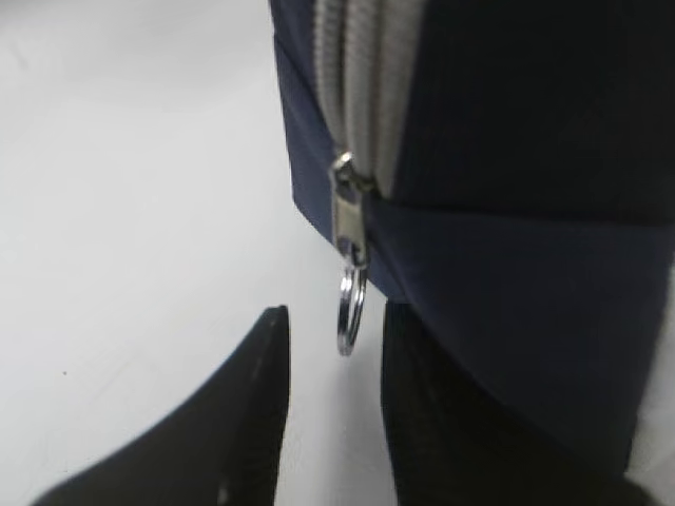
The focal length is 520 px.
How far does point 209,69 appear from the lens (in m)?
0.274

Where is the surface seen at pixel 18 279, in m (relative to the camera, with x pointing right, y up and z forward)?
(-0.128, -0.018, 0.207)

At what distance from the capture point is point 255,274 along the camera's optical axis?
0.196 meters

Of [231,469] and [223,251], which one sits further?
[223,251]

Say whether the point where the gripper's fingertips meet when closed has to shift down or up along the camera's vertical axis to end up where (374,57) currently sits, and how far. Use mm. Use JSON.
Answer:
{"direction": "up", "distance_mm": 47}

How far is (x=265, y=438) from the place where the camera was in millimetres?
88

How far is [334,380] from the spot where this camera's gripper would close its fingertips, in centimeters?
5.3

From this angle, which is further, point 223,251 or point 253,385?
point 223,251

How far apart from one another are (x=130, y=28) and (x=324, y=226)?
0.204m

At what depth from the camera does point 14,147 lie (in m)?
0.255

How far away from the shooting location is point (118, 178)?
0.768ft

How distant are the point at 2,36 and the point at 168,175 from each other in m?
0.181

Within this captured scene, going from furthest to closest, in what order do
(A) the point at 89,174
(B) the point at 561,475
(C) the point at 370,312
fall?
1. (A) the point at 89,174
2. (C) the point at 370,312
3. (B) the point at 561,475

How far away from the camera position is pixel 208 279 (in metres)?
0.197

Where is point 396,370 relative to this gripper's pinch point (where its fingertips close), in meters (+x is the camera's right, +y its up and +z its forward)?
(0.012, -0.001, -0.020)

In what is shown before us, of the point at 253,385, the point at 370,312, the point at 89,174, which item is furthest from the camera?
the point at 89,174

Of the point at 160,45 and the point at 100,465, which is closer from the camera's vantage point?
the point at 100,465

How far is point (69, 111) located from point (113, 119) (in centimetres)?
2.8

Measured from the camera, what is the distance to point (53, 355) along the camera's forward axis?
7.31 inches

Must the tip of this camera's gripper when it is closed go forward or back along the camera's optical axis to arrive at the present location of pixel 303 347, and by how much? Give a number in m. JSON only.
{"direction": "forward", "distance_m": 0.055}

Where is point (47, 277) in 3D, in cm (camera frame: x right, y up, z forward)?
(-11.5, -1.7, 20.6)

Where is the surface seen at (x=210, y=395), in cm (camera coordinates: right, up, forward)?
(-2.0, -2.5, 8.1)

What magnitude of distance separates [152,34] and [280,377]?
0.262 metres

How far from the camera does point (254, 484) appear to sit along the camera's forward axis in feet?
0.249

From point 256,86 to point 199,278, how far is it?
0.112 metres

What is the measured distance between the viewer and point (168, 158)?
23.8cm

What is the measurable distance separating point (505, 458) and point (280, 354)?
4.9cm
